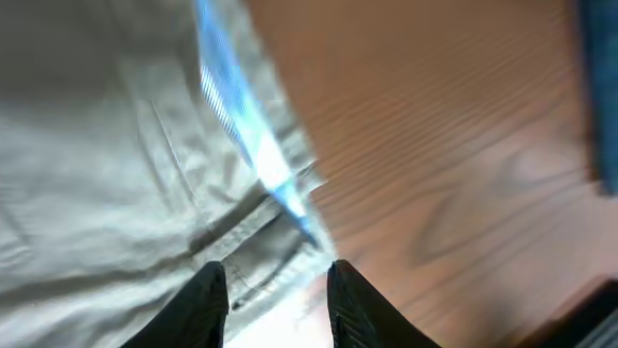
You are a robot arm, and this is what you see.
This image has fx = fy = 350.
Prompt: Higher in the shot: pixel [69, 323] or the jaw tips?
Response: the jaw tips

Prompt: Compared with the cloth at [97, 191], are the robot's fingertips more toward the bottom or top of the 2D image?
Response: bottom

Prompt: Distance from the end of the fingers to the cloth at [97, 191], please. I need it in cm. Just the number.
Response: 11.7

